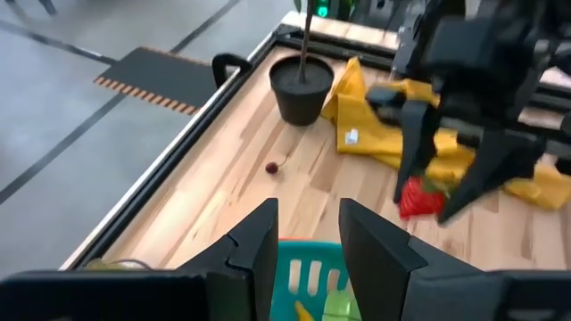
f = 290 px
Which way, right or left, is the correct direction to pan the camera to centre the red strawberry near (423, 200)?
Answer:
Right.
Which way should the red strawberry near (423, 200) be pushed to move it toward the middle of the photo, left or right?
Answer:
Left.
